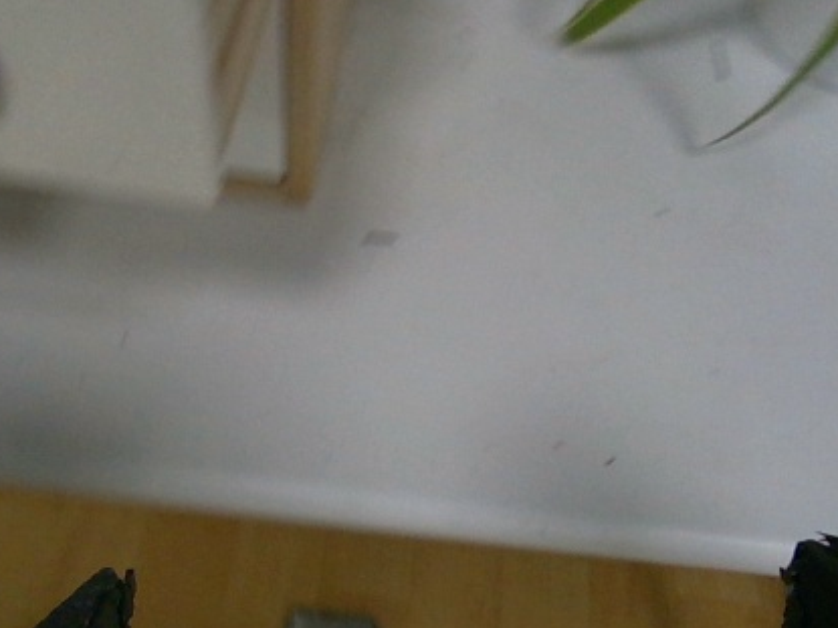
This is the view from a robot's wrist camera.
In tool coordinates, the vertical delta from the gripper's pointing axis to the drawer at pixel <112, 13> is 5.4 centimetres up.
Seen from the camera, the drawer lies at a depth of 17.5 centimetres.
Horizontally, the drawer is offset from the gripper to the left.
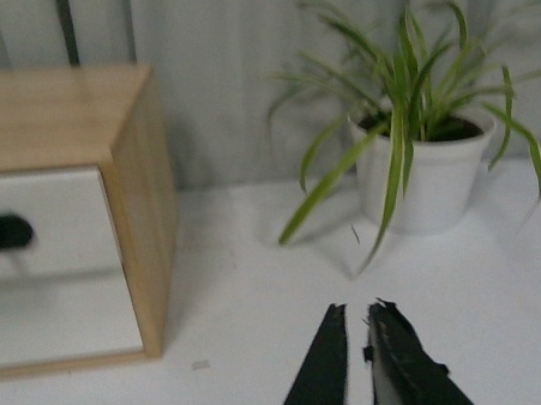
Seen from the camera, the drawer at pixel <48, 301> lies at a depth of 37.9 centimetres.
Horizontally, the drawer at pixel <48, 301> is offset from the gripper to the left.
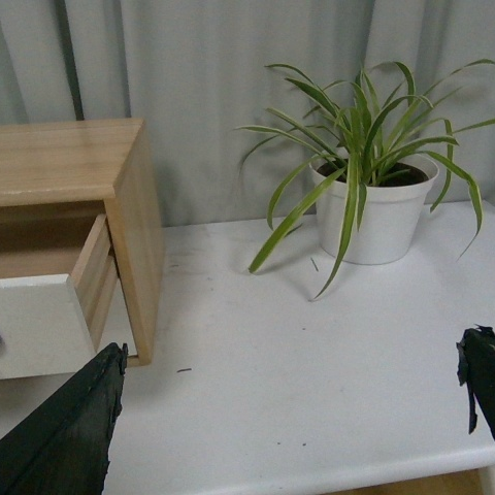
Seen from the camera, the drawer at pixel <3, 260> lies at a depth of 39.8 centimetres.
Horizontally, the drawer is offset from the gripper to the left.
